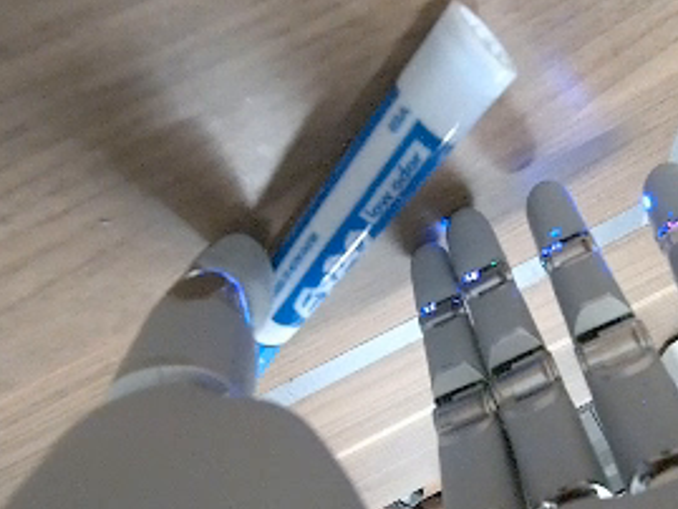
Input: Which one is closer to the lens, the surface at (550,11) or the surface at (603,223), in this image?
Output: The surface at (550,11).
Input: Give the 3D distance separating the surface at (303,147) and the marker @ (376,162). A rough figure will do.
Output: ~18 mm.
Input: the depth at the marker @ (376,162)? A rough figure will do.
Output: ~131 mm.
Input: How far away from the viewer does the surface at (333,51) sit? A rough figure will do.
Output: ~121 mm.
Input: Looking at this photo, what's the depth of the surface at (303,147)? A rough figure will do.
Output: ~137 mm.
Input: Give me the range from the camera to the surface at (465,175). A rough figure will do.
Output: ~163 mm.
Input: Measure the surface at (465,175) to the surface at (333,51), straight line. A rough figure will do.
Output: ~58 mm.
